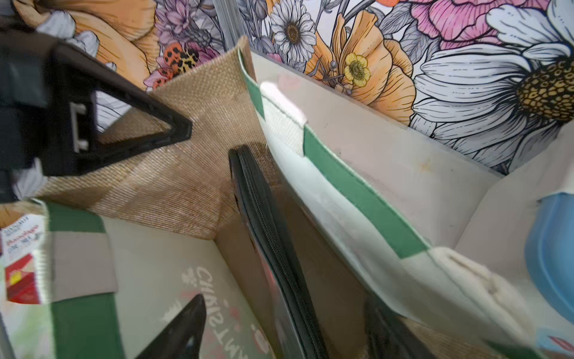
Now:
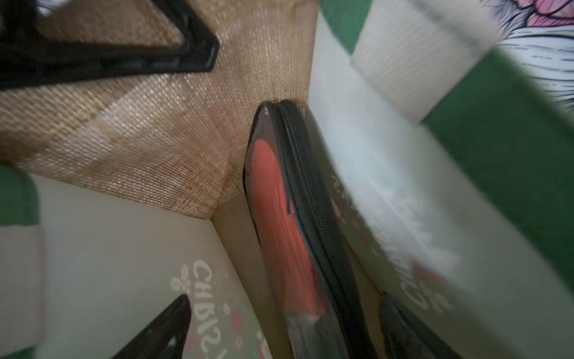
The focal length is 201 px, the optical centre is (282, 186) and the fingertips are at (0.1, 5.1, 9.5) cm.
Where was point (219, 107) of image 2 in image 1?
[202, 156]
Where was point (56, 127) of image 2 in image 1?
[106, 186]
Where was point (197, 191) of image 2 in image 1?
[198, 216]
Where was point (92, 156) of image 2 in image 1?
[125, 199]
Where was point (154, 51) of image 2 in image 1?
[156, 136]
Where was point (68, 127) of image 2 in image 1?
[112, 185]
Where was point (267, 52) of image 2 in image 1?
[228, 118]
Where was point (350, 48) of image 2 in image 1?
[264, 119]
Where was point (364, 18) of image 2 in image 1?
[263, 108]
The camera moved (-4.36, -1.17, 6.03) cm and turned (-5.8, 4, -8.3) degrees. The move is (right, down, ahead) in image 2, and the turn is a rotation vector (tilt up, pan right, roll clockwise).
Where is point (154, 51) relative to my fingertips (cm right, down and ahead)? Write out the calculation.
In image 1: (156, 136)
Lens distortion: small
Corrected for the turn = (156, 136) rotated by (5.8, -4, 8.3) degrees = (141, 90)
Disparity in y = 90 - 51 = 39 px
Pixels from centre = 90 - 186 = -96 px
Depth = (focal length * move down - pixels from centre * move ahead) / disparity = (201 * (-1.17) - (-96) * 6.03) / 39 = (-235.17 - (-578.88)) / 39 = 343.71 / 39 = 8.8 cm
Right of the camera ~ -5.6 cm
Down from the camera ~ -5.6 cm
Offset = (right, down, depth) - fingertips = (-5.6, -5.6, 8.8) - (0.1, 5.1, 9.5) = (-5.7, -10.7, -0.7) cm
Between the fingers? no
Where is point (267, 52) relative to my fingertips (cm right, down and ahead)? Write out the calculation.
In image 1: (228, 118)
Lens distortion: small
Corrected for the turn = (228, 118) rotated by (5.8, -4, 8.3) degrees = (223, 84)
Disparity in x = 223 - 267 = -44 px
Pixels from centre = 223 - 282 = -59 px
Depth = (focal length * move right - pixels from centre * move ahead) / disparity = (201 * (-4.36) - (-59) * 6.03) / (-44) = (-876.36 - (-355.77)) / (-44) = -520.59 / (-44) = 11.8 cm
Right of the camera ~ -0.8 cm
Down from the camera ~ -7.4 cm
Offset = (right, down, depth) - fingertips = (-0.8, -7.4, 11.8) - (0.1, 5.1, 9.5) = (-0.9, -12.5, 2.3) cm
Between the fingers? no
